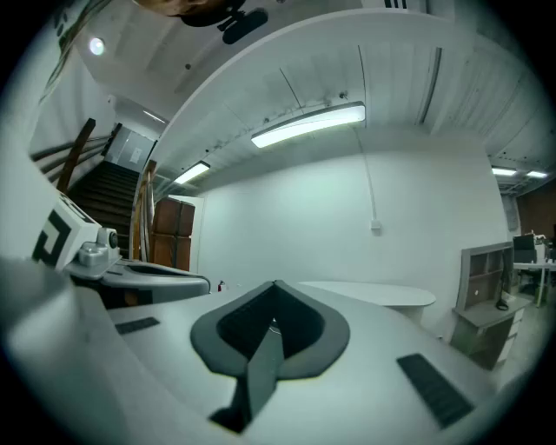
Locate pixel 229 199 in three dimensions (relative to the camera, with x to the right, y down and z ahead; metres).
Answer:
(-0.891, -0.368, 2.315)

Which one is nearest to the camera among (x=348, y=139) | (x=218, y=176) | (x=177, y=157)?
(x=348, y=139)

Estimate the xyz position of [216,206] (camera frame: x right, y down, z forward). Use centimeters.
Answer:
(-124.2, -26.3, 250.2)

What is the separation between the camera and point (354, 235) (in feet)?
3.970

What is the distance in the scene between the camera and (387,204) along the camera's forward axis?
1.082 m

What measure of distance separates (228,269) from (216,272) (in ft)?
1.202

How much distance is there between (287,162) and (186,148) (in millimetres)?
1736

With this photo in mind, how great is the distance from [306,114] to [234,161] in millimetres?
1710

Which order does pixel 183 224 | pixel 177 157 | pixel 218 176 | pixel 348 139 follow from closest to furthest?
1. pixel 183 224
2. pixel 348 139
3. pixel 177 157
4. pixel 218 176

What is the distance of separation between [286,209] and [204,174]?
2326mm

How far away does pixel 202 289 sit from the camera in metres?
0.115

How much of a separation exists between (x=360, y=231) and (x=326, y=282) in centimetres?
61.5

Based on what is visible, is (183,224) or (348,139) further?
(348,139)

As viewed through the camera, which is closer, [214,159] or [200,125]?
[200,125]

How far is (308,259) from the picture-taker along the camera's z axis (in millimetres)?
1414

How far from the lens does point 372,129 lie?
1.233 m

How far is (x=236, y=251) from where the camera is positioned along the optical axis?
6.554ft

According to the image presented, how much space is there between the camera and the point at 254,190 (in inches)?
79.88

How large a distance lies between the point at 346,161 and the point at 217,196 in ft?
7.804

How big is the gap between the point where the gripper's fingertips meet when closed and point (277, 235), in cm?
157.4

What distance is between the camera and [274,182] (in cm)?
184.4

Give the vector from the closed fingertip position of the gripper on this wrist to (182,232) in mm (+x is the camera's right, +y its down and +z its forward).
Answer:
(-434, 7, 416)

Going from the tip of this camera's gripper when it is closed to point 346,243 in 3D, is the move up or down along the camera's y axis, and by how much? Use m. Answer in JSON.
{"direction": "down", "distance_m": 0.196}

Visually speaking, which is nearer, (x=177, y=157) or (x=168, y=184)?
(x=177, y=157)

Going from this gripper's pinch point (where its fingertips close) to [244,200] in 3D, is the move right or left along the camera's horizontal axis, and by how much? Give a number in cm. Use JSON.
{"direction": "left", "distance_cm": 54.6}

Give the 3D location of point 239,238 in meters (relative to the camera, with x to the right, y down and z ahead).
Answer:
(-0.615, 0.303, 2.013)

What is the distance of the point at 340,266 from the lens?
122.7 centimetres
